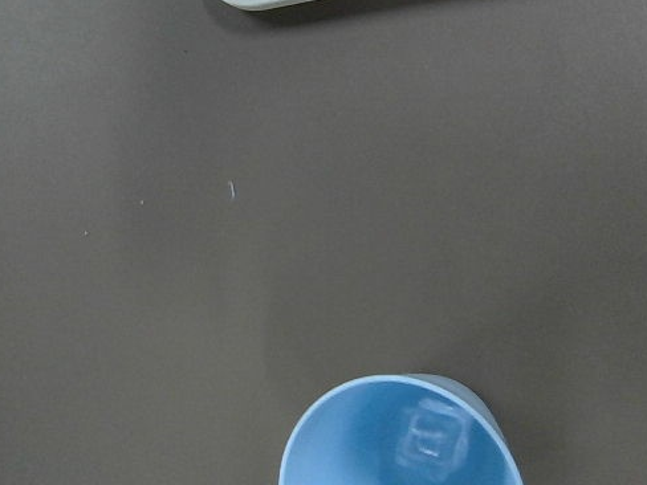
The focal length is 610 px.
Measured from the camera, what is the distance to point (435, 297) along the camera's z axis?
10.66 inches

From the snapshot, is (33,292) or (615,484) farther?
(33,292)

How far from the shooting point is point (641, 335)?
0.246 m

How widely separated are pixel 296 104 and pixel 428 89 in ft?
0.210

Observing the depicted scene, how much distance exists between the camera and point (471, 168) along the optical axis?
0.271m

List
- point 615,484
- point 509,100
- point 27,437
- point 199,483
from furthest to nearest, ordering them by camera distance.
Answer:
point 27,437
point 199,483
point 509,100
point 615,484

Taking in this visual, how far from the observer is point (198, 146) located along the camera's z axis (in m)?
0.312

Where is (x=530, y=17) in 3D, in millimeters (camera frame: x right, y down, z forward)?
(91, -99, 269)

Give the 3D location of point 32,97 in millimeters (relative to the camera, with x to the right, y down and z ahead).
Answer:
(-168, -84, 346)

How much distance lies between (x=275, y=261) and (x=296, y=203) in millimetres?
30

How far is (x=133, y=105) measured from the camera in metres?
0.326

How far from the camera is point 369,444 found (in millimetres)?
254

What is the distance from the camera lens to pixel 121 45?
13.04 inches

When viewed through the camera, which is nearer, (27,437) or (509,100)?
(509,100)

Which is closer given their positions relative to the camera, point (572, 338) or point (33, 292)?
point (572, 338)

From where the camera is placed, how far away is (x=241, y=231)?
11.83 inches

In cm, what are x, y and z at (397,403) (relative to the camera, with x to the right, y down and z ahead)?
(3.1, 6.8, 26.0)

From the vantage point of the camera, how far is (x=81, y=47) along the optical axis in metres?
0.339

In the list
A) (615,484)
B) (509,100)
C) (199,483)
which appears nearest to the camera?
(615,484)

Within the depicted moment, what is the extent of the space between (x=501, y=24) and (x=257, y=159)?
0.128m

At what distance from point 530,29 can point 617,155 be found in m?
0.066

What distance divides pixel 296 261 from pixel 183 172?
0.254ft

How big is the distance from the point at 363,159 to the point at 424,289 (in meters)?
0.066
